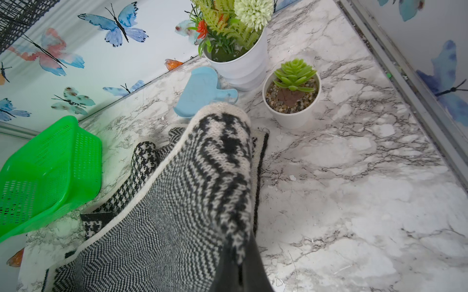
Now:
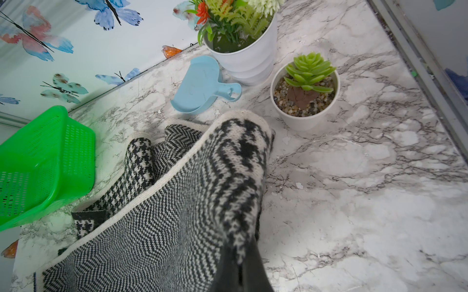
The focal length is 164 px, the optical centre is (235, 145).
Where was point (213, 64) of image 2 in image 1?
[212, 73]
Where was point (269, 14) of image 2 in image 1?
[258, 28]
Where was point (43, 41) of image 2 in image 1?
[58, 58]
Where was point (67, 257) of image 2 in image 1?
[77, 257]
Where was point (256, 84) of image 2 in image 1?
[251, 90]
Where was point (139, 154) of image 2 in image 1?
[145, 156]
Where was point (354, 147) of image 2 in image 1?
[339, 141]
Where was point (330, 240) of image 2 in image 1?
[322, 225]
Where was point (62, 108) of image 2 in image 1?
[73, 118]
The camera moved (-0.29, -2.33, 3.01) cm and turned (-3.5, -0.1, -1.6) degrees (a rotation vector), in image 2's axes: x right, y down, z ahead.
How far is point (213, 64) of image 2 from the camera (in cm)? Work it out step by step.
Same point in image 1: (212, 73)
Lens distortion: small, but non-square pixels can throw off triangulation
Estimated depth ≈ 40.0 cm
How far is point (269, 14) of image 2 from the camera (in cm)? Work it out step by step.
Same point in image 1: (258, 28)
Lens distortion: small, but non-square pixels can throw off triangulation
Estimated depth ≈ 23.6 cm
